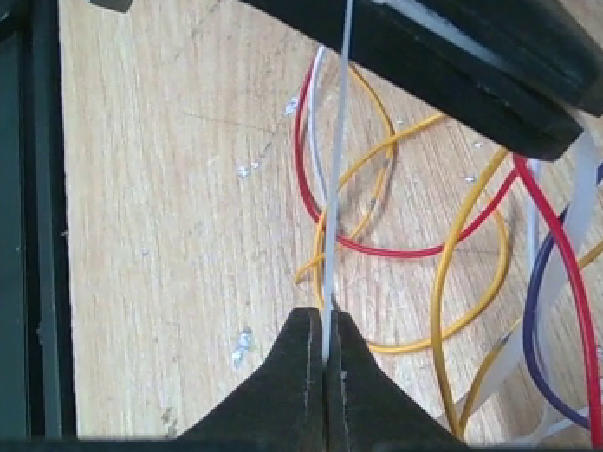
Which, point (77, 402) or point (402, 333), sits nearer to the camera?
point (402, 333)

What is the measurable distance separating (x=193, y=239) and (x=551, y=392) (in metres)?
0.138

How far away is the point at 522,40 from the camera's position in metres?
0.076

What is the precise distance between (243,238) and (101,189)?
81 millimetres

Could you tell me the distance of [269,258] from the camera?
0.231m

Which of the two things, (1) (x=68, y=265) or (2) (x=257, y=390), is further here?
(1) (x=68, y=265)

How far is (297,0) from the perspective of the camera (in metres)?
0.077

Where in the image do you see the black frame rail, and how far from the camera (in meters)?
(14, 170), 0.319 meters

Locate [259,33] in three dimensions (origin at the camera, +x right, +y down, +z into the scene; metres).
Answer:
(-0.016, -0.074, 0.266)

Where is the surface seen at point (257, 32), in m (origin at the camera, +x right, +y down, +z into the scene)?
(-0.017, -0.075, 0.266)

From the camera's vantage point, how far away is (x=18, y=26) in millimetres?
350

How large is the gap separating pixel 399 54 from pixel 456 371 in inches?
4.99

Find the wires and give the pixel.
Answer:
(565, 258)

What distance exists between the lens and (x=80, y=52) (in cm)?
32.4

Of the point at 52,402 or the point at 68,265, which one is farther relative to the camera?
the point at 68,265

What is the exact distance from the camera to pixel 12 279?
0.298m

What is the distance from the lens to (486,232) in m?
0.193

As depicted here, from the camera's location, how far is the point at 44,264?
0.953ft
